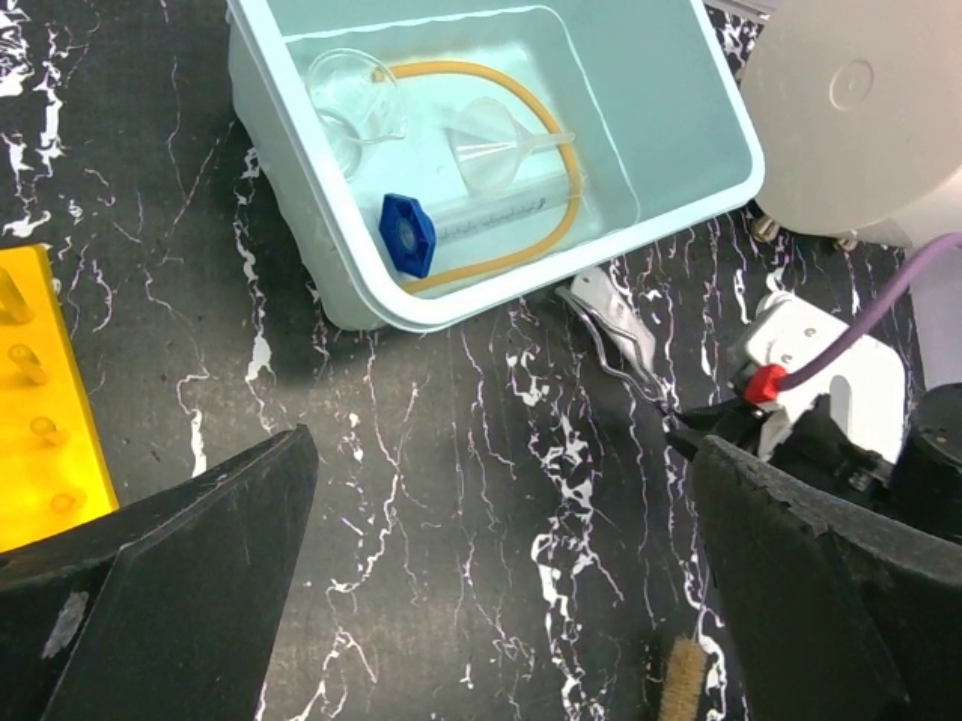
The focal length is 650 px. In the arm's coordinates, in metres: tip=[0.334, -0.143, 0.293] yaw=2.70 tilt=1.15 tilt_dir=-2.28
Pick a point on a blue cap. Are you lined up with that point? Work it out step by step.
Blue cap: at (407, 232)
Spot straight below the gripper: (271, 476)
Error right in the picture ≈ 0.068 m
Error up in the picture ≈ 0.156 m
Picture right, in the arm's axes = (cos(yaw), sin(yaw)) = (cos(2.70), sin(2.70)) = (-0.904, 0.427)
Picture up, in the arm's axes = (-sin(yaw), cos(yaw)) = (-0.427, -0.904)
Move = error right × picture right + error up × picture up = 0.068 × (-0.904, 0.427) + 0.156 × (-0.427, -0.904) = (-0.128, -0.112) m
New position = tip + move = (0.334, -0.143) + (-0.128, -0.112) = (0.206, -0.255) m
Length of the move = √((-0.128)² + (-0.112)²) = 0.170 m
Lined up (within 0.02 m)? 0.170 ≥ 0.02, so no
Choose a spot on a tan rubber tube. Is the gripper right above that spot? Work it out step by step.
Tan rubber tube: at (443, 66)
Spot straight below the gripper: (271, 476)
Error right in the picture ≈ 0.097 m
Error up in the picture ≈ 0.297 m
Picture right, in the arm's axes = (cos(yaw), sin(yaw)) = (cos(2.70), sin(2.70)) = (-0.904, 0.427)
Picture up, in the arm's axes = (-sin(yaw), cos(yaw)) = (-0.427, -0.904)
Move = error right × picture right + error up × picture up = 0.097 × (-0.904, 0.427) + 0.297 × (-0.427, -0.904) = (-0.215, -0.227) m
New position = tip + move = (0.334, -0.143) + (-0.215, -0.227) = (0.119, -0.370) m
Length of the move = √((-0.215)² + (-0.227)²) = 0.313 m
Lined up (within 0.02 m)? 0.313 ≥ 0.02, so no
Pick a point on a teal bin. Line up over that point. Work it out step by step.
Teal bin: at (616, 63)
Spot straight below the gripper: (271, 476)
Error right in the picture ≈ 0.203 m
Error up in the picture ≈ 0.295 m
Picture right, in the arm's axes = (cos(yaw), sin(yaw)) = (cos(2.70), sin(2.70)) = (-0.904, 0.427)
Picture up, in the arm's axes = (-sin(yaw), cos(yaw)) = (-0.427, -0.904)
Move = error right × picture right + error up × picture up = 0.203 × (-0.904, 0.427) + 0.295 × (-0.427, -0.904) = (-0.309, -0.180) m
New position = tip + move = (0.334, -0.143) + (-0.309, -0.180) = (0.025, -0.323) m
Length of the move = √((-0.309)² + (-0.180)²) = 0.358 m
Lined up already (within 0.02 m)? 0.358 ≥ 0.02, so no
